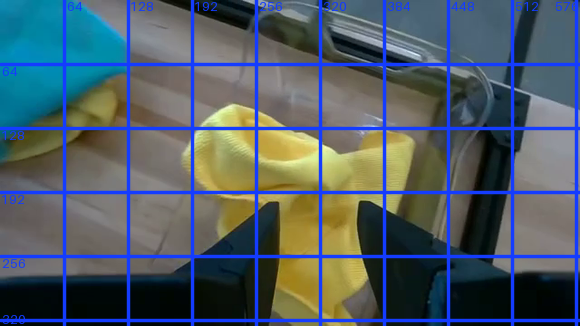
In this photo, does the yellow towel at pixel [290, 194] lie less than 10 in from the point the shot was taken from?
yes
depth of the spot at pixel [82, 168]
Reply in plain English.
11.1 in.
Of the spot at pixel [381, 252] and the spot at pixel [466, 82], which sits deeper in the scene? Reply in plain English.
The spot at pixel [466, 82] is more distant.
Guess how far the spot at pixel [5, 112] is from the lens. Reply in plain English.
8.8 in, roughly.
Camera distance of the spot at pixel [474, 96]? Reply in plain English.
About 11.1 in.
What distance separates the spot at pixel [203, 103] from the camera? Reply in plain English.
11.8 in from the camera.
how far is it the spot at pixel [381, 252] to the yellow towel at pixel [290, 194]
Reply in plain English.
Roughly 4.3 in.
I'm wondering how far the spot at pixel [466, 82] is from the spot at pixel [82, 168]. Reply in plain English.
The distance is about 15.2 in.
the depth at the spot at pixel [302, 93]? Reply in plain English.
Somewhere near 12.0 in.
